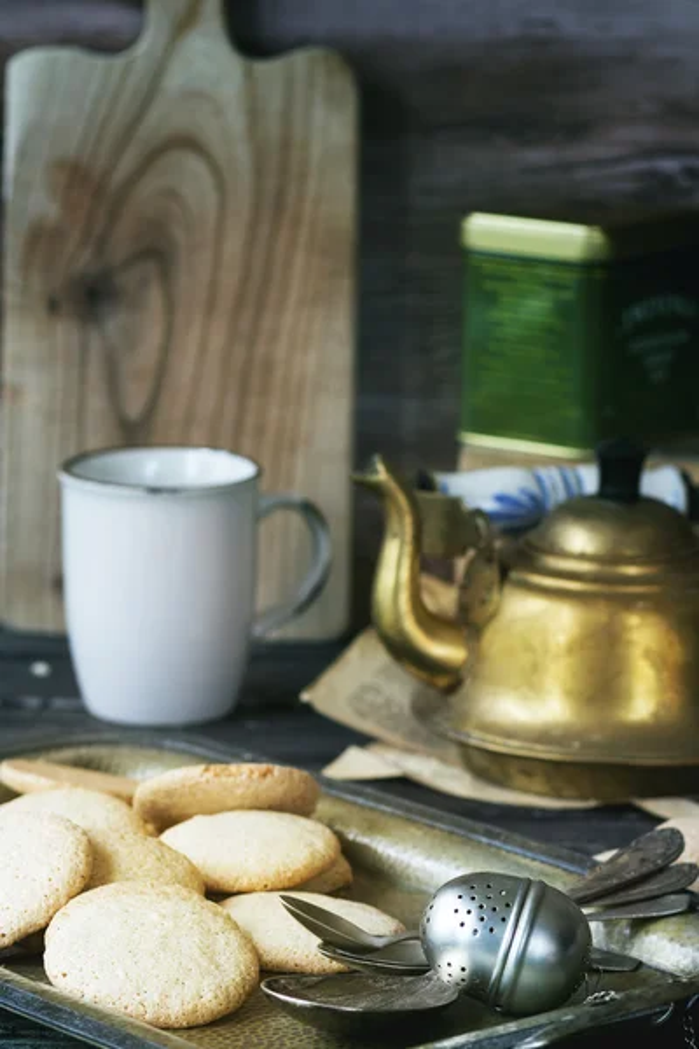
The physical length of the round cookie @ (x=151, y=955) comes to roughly 6.1 cm.
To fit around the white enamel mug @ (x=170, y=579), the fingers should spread 9.8 cm.
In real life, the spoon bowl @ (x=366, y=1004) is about 5.7 cm long.
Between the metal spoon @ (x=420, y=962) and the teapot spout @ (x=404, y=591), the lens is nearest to the metal spoon.
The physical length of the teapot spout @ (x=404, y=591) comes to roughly 8.8 cm.
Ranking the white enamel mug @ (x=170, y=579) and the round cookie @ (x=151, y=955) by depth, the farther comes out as the white enamel mug.
